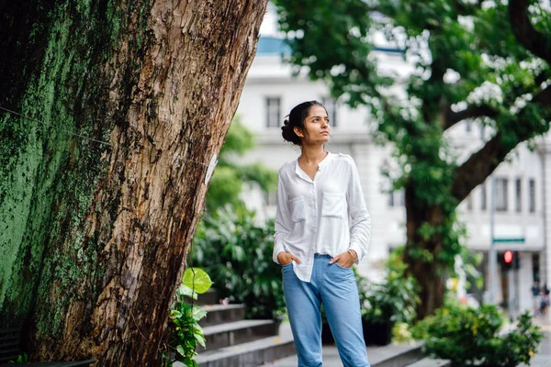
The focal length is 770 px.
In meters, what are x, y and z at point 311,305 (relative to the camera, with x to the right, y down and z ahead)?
(0.19, 0.64, 4.06)

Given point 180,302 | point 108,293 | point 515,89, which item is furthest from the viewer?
point 515,89

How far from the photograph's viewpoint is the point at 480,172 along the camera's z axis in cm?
1386

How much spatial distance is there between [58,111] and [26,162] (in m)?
0.32

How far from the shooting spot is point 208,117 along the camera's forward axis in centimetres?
381

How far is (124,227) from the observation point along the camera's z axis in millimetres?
3682

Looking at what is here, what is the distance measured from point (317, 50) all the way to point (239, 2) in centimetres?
1012

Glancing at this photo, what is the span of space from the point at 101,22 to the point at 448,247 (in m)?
11.6

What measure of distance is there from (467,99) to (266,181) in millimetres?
20162

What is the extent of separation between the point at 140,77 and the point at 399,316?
6.95 meters

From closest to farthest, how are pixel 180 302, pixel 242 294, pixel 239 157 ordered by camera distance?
1. pixel 180 302
2. pixel 242 294
3. pixel 239 157

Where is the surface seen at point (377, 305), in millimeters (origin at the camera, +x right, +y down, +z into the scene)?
(1295, 1551, 9781)

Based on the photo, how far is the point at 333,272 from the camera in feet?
13.2

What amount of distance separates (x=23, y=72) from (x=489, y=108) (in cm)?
1129

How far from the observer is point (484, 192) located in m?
40.7

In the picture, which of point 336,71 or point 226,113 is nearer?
point 226,113

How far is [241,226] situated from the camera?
1005cm

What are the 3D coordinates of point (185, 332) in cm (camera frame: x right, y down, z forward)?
(-54, 89, 461)

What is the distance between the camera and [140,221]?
3.70 metres

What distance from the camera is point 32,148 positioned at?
13.1ft

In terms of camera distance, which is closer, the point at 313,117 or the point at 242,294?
the point at 313,117

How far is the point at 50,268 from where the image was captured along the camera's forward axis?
148 inches

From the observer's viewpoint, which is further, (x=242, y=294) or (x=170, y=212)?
(x=242, y=294)
